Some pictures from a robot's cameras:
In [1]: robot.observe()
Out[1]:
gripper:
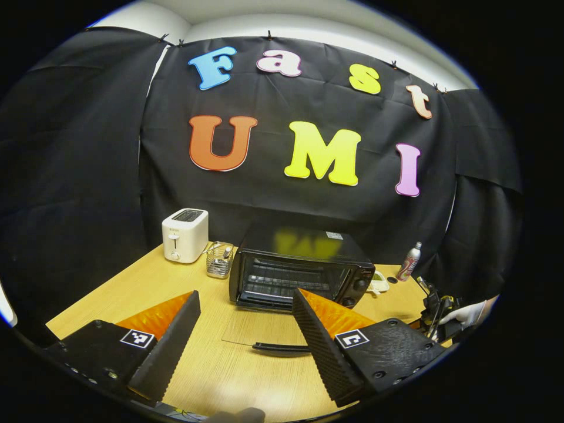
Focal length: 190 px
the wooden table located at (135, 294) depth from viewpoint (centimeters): 32.7
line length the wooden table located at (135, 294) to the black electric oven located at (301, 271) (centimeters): 48.3
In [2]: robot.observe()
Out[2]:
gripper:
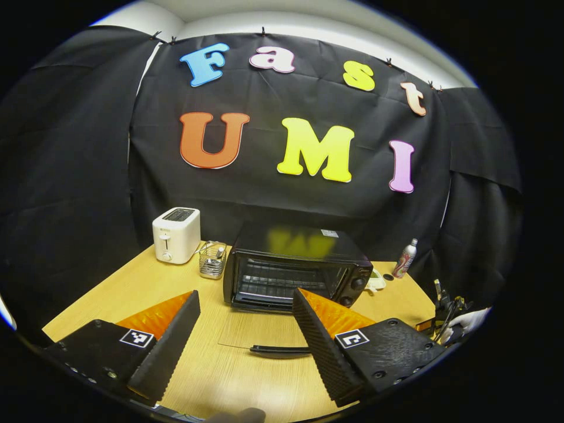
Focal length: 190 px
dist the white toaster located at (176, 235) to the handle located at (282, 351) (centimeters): 43.9
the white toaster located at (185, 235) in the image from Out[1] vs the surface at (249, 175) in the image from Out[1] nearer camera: white toaster located at (185, 235) in the image from Out[1]
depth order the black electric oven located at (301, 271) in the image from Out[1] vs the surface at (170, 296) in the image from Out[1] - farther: black electric oven located at (301, 271) in the image from Out[1]
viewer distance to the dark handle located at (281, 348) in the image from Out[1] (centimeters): 28.1
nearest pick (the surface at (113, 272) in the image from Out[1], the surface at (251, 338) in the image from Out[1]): surface at (251, 338) in the image from Out[1]
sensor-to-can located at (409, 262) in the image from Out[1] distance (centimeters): 58.0
